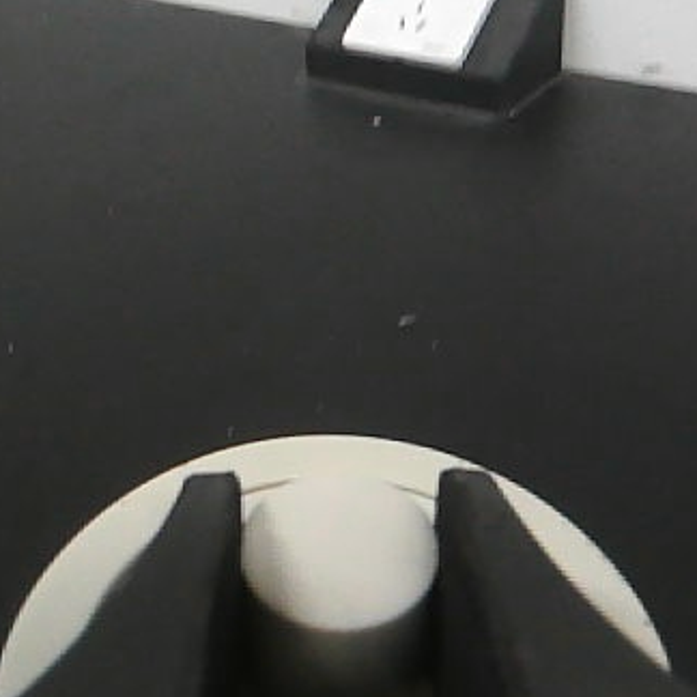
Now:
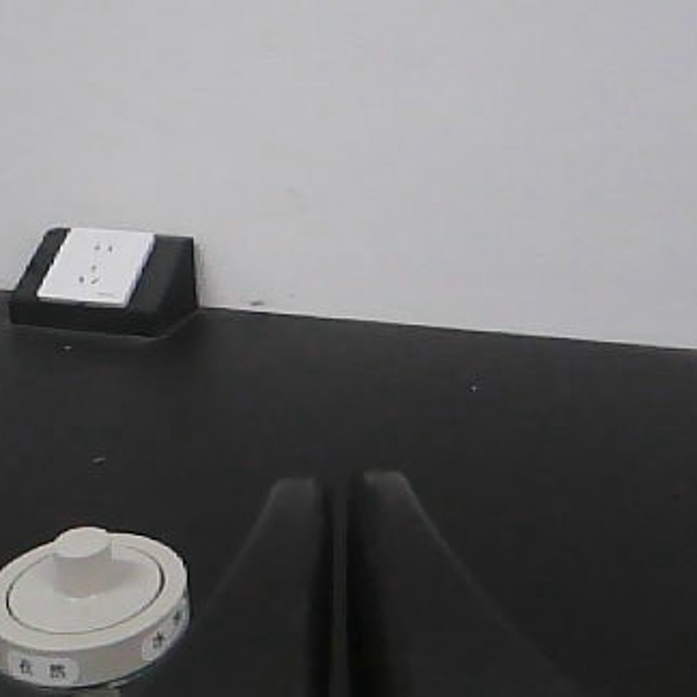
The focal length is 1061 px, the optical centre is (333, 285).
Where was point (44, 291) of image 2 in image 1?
[351, 37]
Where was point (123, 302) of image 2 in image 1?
[458, 60]
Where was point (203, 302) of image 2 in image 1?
[570, 62]
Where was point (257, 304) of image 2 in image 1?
[651, 71]
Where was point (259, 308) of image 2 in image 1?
[653, 79]
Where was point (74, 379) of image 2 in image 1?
[381, 173]
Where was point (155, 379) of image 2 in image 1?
[496, 186]
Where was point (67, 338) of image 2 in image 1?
[378, 106]
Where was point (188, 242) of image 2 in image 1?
out of view
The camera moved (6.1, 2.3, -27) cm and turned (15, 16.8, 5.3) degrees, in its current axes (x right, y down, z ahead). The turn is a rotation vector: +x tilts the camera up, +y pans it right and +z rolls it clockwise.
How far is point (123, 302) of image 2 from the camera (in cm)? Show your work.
In image 1: (458, 60)
Lens distortion: small
Corrected for the turn = (458, 60) rotated by (-15, -16.8, -5.3) degrees = (135, 346)
Shift in y = 346 - 302 = 44 px
Pixels from centre = 346 - 285 = 61 px
Depth = (focal length · move down - pixels from centre · move ahead) / shift = (1061 · 2.3 - 61 · (-27)) / 44 = (2440.3 - (-1647)) / 44 = 4087.3 / 44 = 92.9 cm
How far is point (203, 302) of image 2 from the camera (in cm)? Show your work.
In image 1: (570, 62)
Lens distortion: small
Corrected for the turn = (570, 62) rotated by (-15, -16.8, -5.3) degrees = (244, 340)
Shift in x = 244 - 203 = 41 px
Pixels from centre = 244 - 333 = -89 px
Depth = (focal length · move right - pixels from centre · move ahead) / shift = (1061 · 6.1 - (-89) · (-27)) / 41 = (6472.1 - 2403) / 41 = 4069.1 / 41 = 99.2 cm
